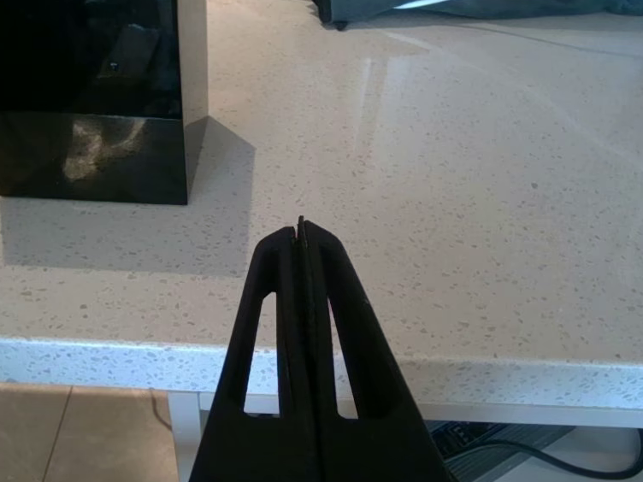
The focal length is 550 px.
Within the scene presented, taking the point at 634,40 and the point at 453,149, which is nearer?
the point at 453,149

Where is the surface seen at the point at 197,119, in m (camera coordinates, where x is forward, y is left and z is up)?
(0.371, 0.085, 0.083)

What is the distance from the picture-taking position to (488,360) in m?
0.291

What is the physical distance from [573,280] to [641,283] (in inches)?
1.64

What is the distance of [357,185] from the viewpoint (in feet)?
1.262

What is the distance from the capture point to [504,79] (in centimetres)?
53.2

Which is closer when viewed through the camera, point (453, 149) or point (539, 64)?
point (453, 149)

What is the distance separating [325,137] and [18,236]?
0.228m

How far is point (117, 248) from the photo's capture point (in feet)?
1.023

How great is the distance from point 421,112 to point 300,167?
0.441 feet

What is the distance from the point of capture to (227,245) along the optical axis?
32.6cm

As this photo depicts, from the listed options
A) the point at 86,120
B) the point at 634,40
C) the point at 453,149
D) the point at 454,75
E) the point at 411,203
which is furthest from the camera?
the point at 634,40

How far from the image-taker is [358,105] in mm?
466

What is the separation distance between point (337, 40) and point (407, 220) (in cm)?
27.1

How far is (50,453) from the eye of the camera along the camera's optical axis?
1077 mm

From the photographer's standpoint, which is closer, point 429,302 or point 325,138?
point 429,302

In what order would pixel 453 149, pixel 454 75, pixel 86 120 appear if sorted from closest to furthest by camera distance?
pixel 86 120 → pixel 453 149 → pixel 454 75

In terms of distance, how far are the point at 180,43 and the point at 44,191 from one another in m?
0.131

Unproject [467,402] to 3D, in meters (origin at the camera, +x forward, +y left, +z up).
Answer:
(0.309, -0.079, -0.089)

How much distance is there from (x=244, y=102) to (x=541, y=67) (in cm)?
29.6

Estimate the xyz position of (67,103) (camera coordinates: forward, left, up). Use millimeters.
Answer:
(303, 145, 79)

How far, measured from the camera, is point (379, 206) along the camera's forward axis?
14.57 inches

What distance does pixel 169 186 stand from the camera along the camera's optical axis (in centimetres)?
33.9
